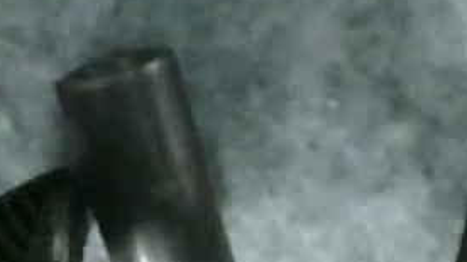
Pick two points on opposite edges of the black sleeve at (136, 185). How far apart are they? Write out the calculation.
Actual size: about 1.9 cm
Edges: (87, 202), (210, 160)
Size in pixels = sqrt((210 - 87)^2 + (202 - 160)^2) = 130 px
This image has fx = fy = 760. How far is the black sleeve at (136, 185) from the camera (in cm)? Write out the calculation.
Distance from the camera = focal length * actual size / size in pixels = 760 * 1.9 / 130 = 11.1 cm
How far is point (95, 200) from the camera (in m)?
0.11
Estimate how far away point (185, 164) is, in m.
0.11
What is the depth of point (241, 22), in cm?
11.6
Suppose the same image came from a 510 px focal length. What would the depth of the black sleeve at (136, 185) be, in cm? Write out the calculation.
Distance from the camera = focal length * actual size / size in pixels = 510 * 1.9 / 130 = 7.5 cm
